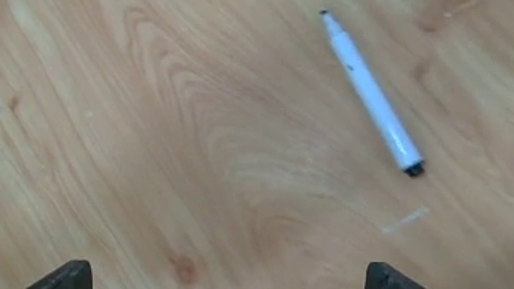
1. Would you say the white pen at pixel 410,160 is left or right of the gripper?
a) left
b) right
b)
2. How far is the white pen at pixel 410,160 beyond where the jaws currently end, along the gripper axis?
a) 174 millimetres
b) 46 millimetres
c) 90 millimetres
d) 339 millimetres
c)
